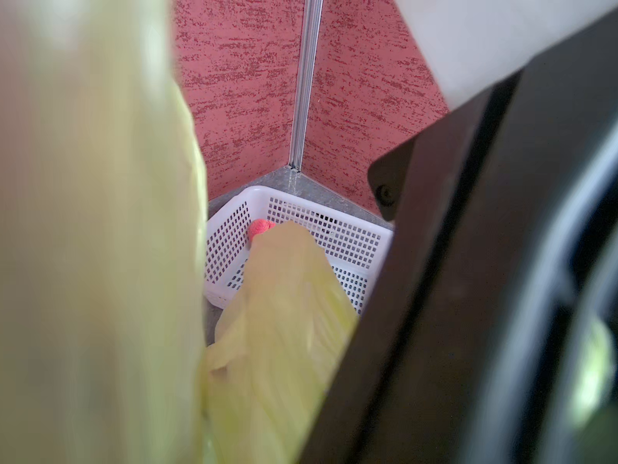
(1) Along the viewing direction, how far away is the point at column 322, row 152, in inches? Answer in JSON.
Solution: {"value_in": 33.8}
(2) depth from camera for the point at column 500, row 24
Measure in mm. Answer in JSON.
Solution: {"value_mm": 61}
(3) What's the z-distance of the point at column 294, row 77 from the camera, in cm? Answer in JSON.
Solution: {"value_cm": 75.2}
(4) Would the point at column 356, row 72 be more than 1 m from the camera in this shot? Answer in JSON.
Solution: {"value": false}
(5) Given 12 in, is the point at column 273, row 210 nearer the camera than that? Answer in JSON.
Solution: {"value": false}
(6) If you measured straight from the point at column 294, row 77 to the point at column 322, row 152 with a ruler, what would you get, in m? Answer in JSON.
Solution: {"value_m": 0.218}
